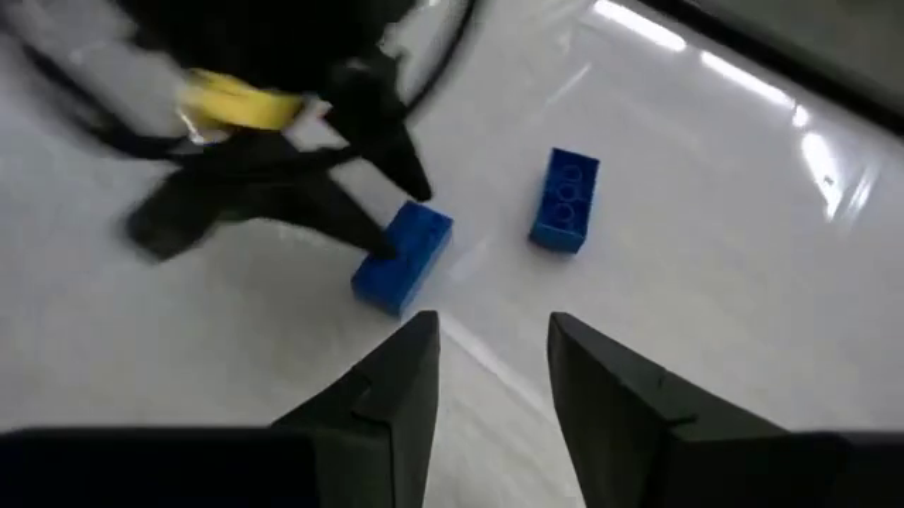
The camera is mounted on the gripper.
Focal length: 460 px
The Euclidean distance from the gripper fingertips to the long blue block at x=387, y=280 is 0.156 metres.
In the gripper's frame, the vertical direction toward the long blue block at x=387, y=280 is down.
